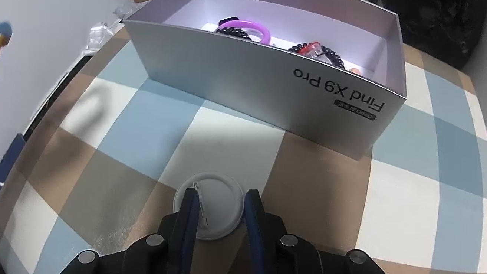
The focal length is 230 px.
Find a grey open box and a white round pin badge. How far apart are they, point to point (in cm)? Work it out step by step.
Grey open box: at (254, 87), depth: about 13.0 cm
White round pin badge: at (212, 195), depth: about 12.7 cm
Gap across the image: about 6.6 cm
Depth gap = 13.0 - 12.7 = 0.3 cm
Distance = sqrt(gap across the image^2 + depth gap^2) = sqrt(6.6^2 + 0.3^2) = 6.6 cm
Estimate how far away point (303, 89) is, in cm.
11.0
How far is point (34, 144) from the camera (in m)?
0.173
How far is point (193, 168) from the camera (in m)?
0.143
